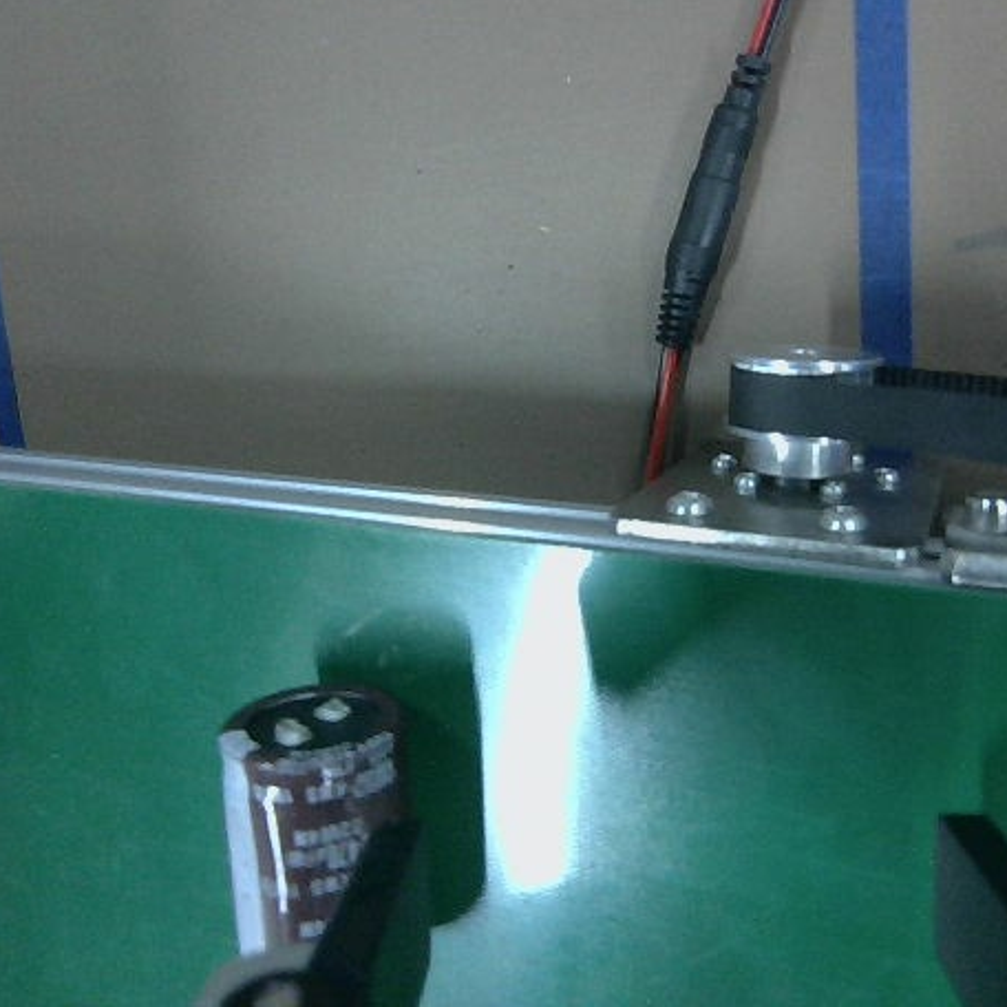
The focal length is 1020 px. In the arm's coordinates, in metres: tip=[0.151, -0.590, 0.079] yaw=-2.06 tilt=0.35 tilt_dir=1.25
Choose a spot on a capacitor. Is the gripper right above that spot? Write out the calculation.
Capacitor: pixel (312, 780)
Where the gripper would land: (692, 825)
Offset right in the image ≈ -0.058 m
Offset up in the image ≈ 0.010 m
Image right, in the arm's axes = (cos(yaw), sin(yaw)) = (cos(-2.06), sin(-2.06)) = (-0.470, -0.883)
Image up, in the arm's axes = (-sin(yaw), cos(yaw)) = (0.883, -0.470)
Move = offset right × image right + offset up × image up = -0.058 × (-0.470, -0.883) + 0.010 × (0.883, -0.470) = (0.036, 0.047) m
Target = tip + move = (0.151, -0.590) + (0.036, 0.047) = (0.187, -0.543) m
Length of the move = √(0.036² + 0.047²) = 0.059 m
Lined up (within 0.02 m)? 0.059 ≥ 0.02, so no
